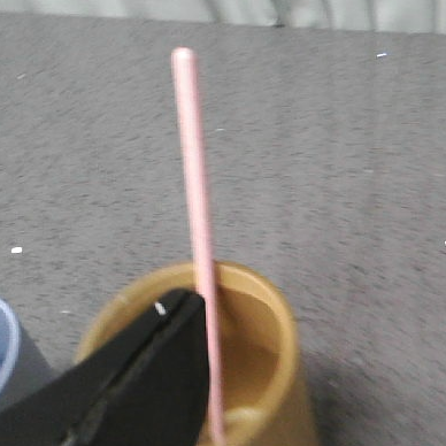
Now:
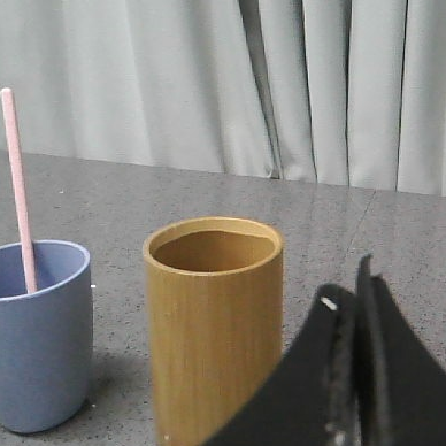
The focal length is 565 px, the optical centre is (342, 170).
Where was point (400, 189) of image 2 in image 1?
[440, 30]
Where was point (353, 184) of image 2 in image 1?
[380, 28]
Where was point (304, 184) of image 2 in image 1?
[317, 31]
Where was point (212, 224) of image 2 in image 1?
[182, 272]
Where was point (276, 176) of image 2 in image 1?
[281, 23]
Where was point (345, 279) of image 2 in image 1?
[381, 204]
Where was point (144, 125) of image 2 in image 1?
out of view
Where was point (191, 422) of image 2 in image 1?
out of view
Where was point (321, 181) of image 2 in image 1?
[338, 26]
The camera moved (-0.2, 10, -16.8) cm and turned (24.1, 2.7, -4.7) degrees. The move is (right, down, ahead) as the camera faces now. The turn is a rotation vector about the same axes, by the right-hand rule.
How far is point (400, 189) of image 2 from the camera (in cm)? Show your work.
Same point in image 1: (440, 30)
Lens distortion: small
Corrected for the turn = (440, 30) rotated by (-24.1, -2.7, 4.7) degrees = (413, 279)
Shift in y = 279 - 189 = 90 px
Pixels from centre = 279 - 170 = 109 px
Depth = (focal length * move down - pixels from centre * move ahead) / shift = (565 * 10 - 109 * (-16.8)) / 90 = (5650 - (-1831.2)) / 90 = 7481.2 / 90 = 83.1 cm
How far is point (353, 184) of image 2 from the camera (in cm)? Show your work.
Same point in image 1: (380, 28)
Lens distortion: small
Corrected for the turn = (380, 28) rotated by (-24.1, -2.7, 4.7) degrees = (354, 272)
Shift in y = 272 - 184 = 88 px
Pixels from centre = 272 - 170 = 102 px
Depth = (focal length * move down - pixels from centre * move ahead) / shift = (565 * 10 - 102 * (-16.8)) / 88 = (5650 - (-1713.6)) / 88 = 7363.6 / 88 = 83.7 cm
